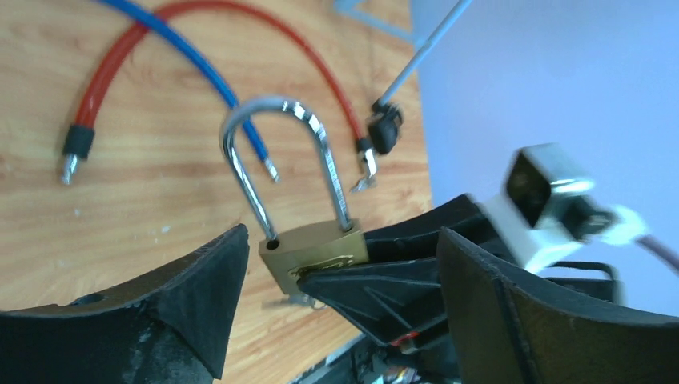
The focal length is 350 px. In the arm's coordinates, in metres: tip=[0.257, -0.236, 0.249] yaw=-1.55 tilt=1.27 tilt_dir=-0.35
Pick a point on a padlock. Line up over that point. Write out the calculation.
Padlock: at (321, 246)
Where the gripper would land: (131, 249)
Gap right in the image ≈ 0.020 m
Gap up in the image ≈ -0.002 m
Image right, in the arm's axes = (cos(yaw), sin(yaw)) = (cos(-1.55), sin(-1.55)) = (0.021, -1.000)
Image up, in the arm's axes = (-sin(yaw), cos(yaw)) = (1.000, 0.021)
Move = gap right * image right + gap up * image up = 0.020 * (0.021, -1.000) + (-0.002) * (1.000, 0.021) = (-0.002, -0.020) m
Goal = tip + move = (0.257, -0.236) + (-0.002, -0.020) = (0.255, -0.256) m
Length of the move = sqrt((-0.002)^2 + (-0.020)^2) = 0.02010 m
Lined up already (within 0.02 m)? 0.02010 >= 0.02, so no
